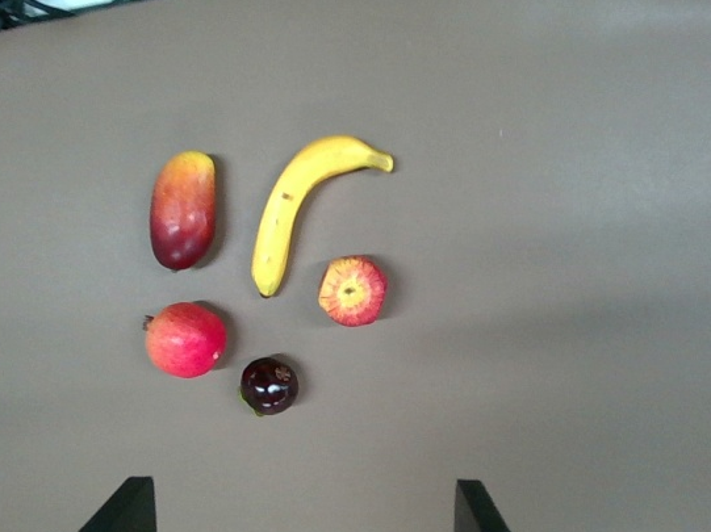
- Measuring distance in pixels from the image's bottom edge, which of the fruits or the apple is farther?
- the apple
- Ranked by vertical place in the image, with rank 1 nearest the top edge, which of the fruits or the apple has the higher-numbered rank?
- the fruits
